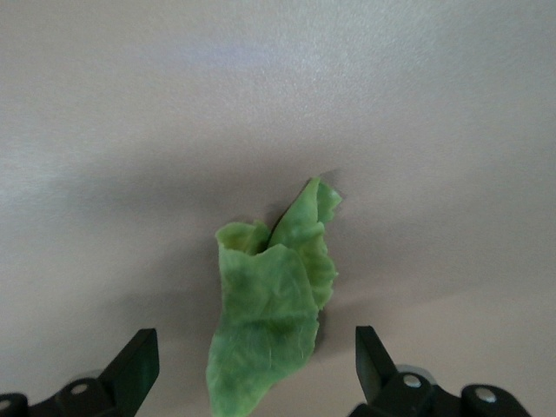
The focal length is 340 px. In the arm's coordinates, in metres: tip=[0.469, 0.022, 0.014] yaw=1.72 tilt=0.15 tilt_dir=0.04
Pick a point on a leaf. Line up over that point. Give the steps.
Leaf: at (270, 314)
Going straight down, the gripper lands at: (258, 326)
Error right in the image ≈ 0.006 m
Error up in the image ≈ 0.008 m
Image right, in the arm's axes = (cos(yaw), sin(yaw)) = (cos(1.72), sin(1.72)) = (-0.149, 0.989)
Image up, in the arm's axes = (-sin(yaw), cos(yaw)) = (-0.989, -0.149)
Move = error right × image right + error up × image up = 0.006 × (-0.149, 0.989) + 0.008 × (-0.989, -0.149) = (-0.009, 0.005) m
Goal = tip + move = (0.469, 0.022) + (-0.009, 0.005) = (0.460, 0.027) m
Distance to move = √((-0.009)² + 0.005²) = 0.010 m
Already lined up (within 0.02 m)? 0.010 < 0.02, so yes
